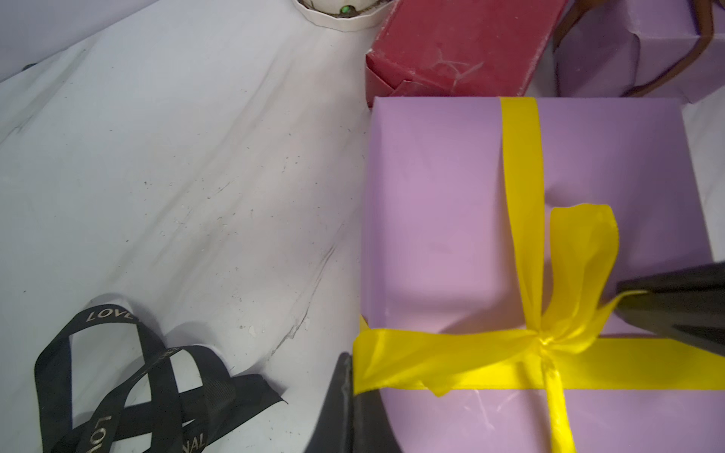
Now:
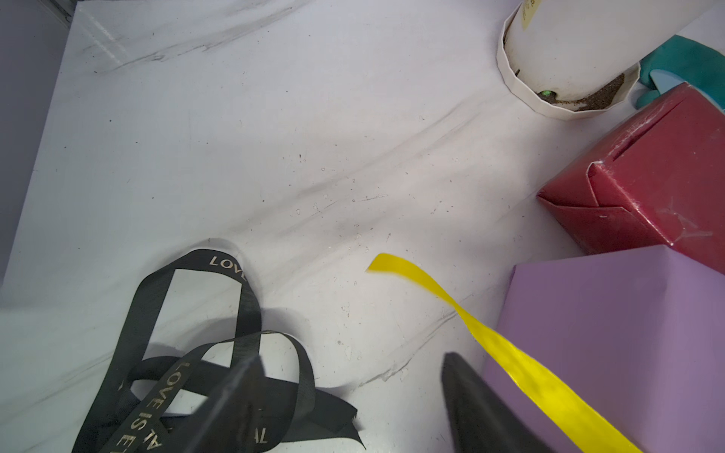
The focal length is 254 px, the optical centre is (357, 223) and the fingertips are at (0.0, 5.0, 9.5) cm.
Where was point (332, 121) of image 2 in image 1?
[163, 136]
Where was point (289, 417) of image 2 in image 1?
[208, 418]
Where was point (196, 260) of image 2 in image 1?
[76, 323]
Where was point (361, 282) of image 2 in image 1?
[242, 265]
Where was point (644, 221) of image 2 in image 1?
[425, 82]
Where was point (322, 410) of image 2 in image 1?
[242, 393]
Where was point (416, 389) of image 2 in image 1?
[322, 330]
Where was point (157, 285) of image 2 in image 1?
[54, 361]
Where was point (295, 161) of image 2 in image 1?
[143, 190]
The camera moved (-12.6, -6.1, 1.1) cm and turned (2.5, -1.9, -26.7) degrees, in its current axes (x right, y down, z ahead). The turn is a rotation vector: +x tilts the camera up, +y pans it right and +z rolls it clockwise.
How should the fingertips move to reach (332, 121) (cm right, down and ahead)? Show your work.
In image 1: (163, 136)
Lens distortion: small
With the camera's turn undone = (163, 136) rotated by (-2.5, 1.9, 26.7) degrees = (234, 77)
Disparity in x = 234 - 332 = -98 px
Pixels from centre = 234 - 357 = -123 px
Depth = (focal length × move right - pixels from centre × move ahead) / disparity = (254 × (-12.6) - (-123) × 1.1) / (-98) = (-3200.4 - (-135.3)) / (-98) = -3065.1 / (-98) = 31.3 cm
Right of the camera ≈ -3.0 cm
Down from the camera ≈ -11.7 cm
Offset = (right, down, depth) - fingertips = (-3.0, -11.7, 31.3) - (0.0, 5.0, 9.5) = (-3.0, -16.7, 21.8) cm
Between the fingers? no
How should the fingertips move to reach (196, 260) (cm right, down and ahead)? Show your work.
In image 1: (76, 323)
Lens distortion: small
With the camera's turn undone = (76, 323) rotated by (-2.5, 1.9, 26.7) degrees = (76, 200)
Disparity in x = 76 - 196 = -120 px
Pixels from centre = 76 - 357 = -281 px
Depth = (focal length × move right - pixels from centre × move ahead) / disparity = (254 × (-12.6) - (-281) × 1.1) / (-120) = (-3200.4 - (-309.1)) / (-120) = -2891.3 / (-120) = 24.1 cm
Right of the camera ≈ -15.2 cm
Down from the camera ≈ 3.3 cm
Offset = (right, down, depth) - fingertips = (-15.2, 3.3, 24.1) - (0.0, 5.0, 9.5) = (-15.2, -1.7, 14.6) cm
Between the fingers? no
